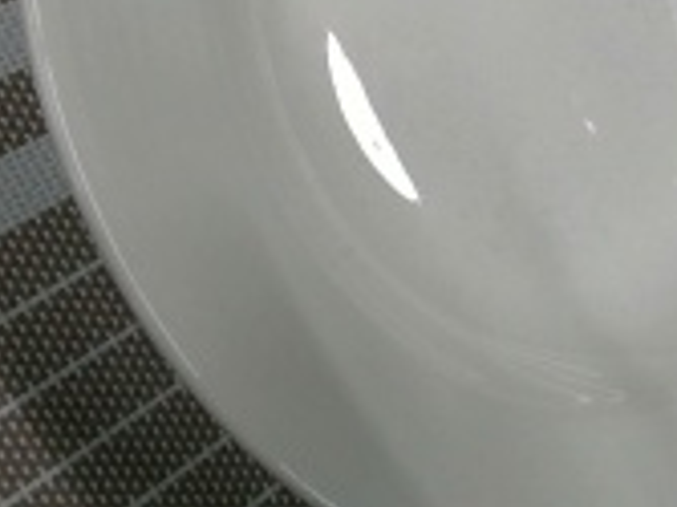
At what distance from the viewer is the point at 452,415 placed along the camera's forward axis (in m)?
0.145

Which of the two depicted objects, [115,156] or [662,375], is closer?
[115,156]

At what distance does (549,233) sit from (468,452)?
5.9 cm

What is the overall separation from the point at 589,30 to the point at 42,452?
141mm

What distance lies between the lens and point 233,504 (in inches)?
6.11

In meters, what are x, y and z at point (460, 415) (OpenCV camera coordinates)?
(0.020, 0.026, 0.146)

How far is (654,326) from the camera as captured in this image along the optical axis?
185 mm

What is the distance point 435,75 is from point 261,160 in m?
0.051

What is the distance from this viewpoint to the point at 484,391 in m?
0.152

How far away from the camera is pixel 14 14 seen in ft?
0.472

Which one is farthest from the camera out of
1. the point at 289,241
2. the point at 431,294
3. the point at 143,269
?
the point at 431,294

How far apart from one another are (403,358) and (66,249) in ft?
0.192

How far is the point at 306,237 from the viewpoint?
0.141m

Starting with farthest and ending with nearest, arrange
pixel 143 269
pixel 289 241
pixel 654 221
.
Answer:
pixel 654 221 > pixel 289 241 > pixel 143 269

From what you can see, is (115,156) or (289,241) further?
(289,241)

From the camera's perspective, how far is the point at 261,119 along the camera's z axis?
0.143m

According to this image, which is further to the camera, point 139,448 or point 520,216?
point 520,216

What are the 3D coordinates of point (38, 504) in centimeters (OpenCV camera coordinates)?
(-4.8, 4.0, 14.0)

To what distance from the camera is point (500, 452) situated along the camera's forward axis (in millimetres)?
146

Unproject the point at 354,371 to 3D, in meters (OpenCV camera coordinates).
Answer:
(0.002, 0.018, 0.137)

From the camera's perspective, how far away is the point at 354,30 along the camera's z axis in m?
0.165

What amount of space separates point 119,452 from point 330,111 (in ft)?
0.230

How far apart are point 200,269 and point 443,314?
5.5 cm
